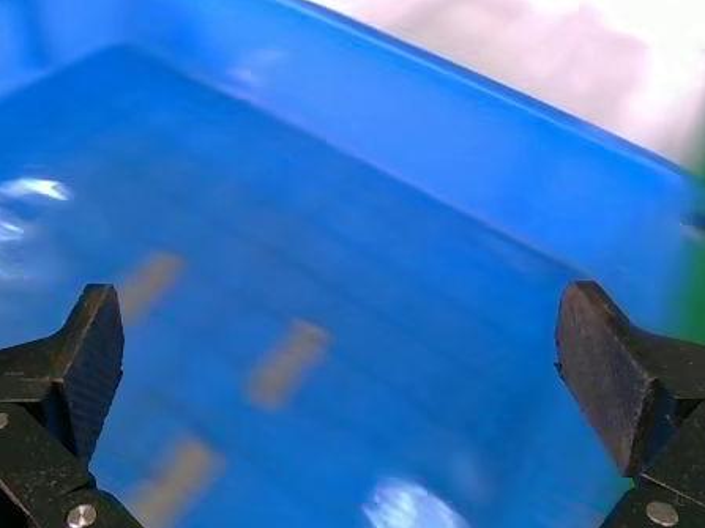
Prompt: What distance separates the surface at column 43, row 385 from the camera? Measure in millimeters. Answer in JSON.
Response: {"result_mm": 112}

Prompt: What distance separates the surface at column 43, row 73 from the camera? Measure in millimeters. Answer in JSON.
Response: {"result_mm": 390}

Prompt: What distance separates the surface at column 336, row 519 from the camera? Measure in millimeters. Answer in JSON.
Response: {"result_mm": 241}

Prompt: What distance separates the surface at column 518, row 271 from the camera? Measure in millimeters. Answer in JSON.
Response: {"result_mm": 350}

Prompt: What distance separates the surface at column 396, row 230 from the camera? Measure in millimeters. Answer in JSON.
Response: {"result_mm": 358}

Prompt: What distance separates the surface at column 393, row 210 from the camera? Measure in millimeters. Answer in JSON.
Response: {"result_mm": 370}

